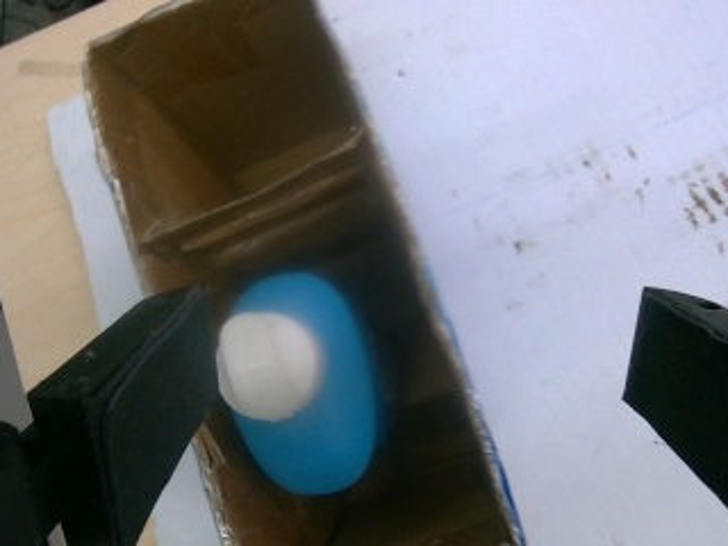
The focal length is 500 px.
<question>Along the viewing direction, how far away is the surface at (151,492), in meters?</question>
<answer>0.074 m</answer>
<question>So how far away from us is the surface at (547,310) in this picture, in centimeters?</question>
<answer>33.0 cm</answer>
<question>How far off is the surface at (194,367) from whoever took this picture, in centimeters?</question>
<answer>8.9 cm</answer>
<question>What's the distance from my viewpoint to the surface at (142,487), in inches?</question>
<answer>2.8 in</answer>
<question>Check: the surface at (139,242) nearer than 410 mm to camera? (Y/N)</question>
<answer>Y</answer>
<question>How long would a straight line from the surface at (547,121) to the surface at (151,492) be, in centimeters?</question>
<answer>35.0 cm</answer>
